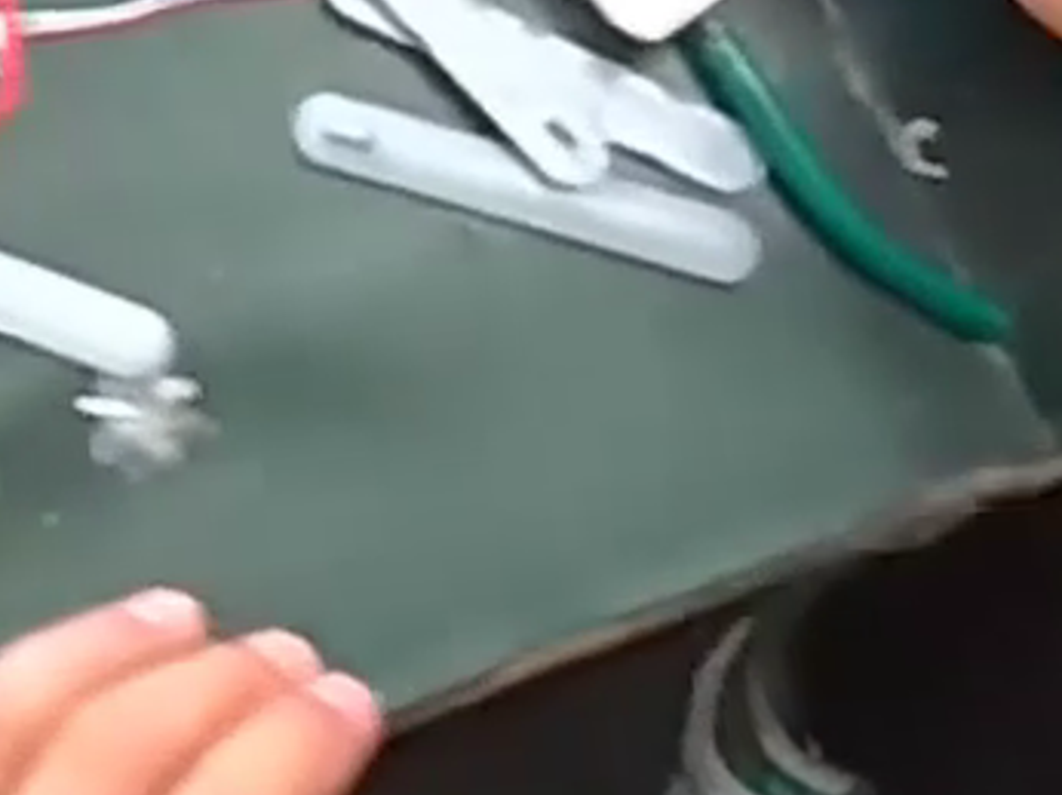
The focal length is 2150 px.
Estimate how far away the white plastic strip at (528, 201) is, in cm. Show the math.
Opposite edges: (290, 122), (759, 256)
Physical span ~ 10.0 cm
Span in pixels = sqrt((759 - 290)**2 + (256 - 122)**2) = 488 px
Distance from the camera = focal length * physical span / span in pixels = 2150 * 10.0 / 488 = 44.1 cm
